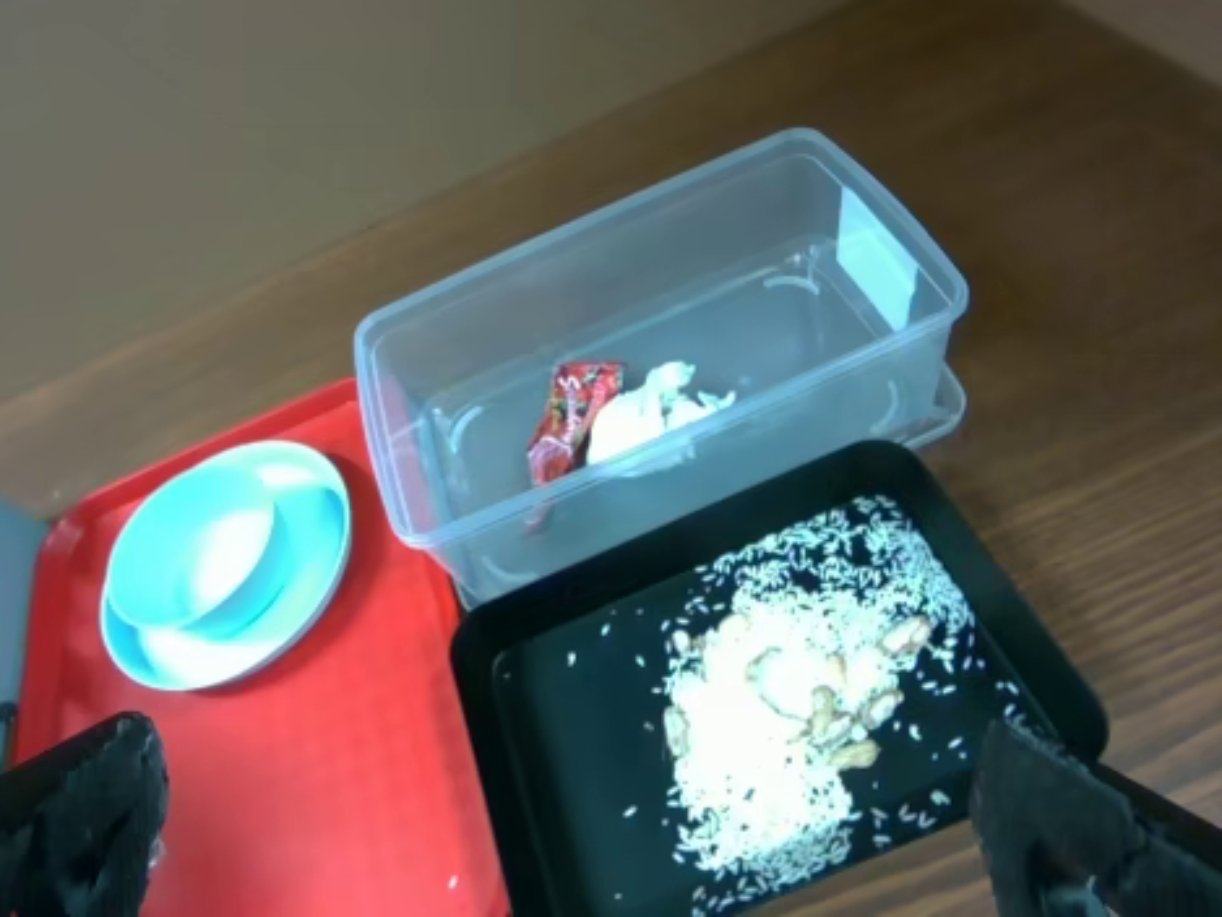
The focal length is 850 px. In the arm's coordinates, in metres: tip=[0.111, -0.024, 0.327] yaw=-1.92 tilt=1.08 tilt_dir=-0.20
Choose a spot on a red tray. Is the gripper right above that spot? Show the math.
Red tray: at (329, 821)
Where the gripper would land: below the image
Offset right in the image ≈ -0.224 m
Offset up in the image ≈ 0.073 m
Image right, in the arm's axes = (cos(yaw), sin(yaw)) = (cos(-1.92), sin(-1.92)) = (-0.342, -0.940)
Image up, in the arm's axes = (-sin(yaw), cos(yaw)) = (0.940, -0.342)
Move = offset right × image right + offset up × image up = -0.224 × (-0.342, -0.940) + 0.073 × (0.940, -0.342) = (0.145, 0.186) m
Target = tip + move = (0.111, -0.024) + (0.145, 0.186) = (0.256, 0.162) m
Length of the move = √(0.145² + 0.186²) = 0.236 m
Lined up (within 0.02 m)? 0.236 ≥ 0.02, so no
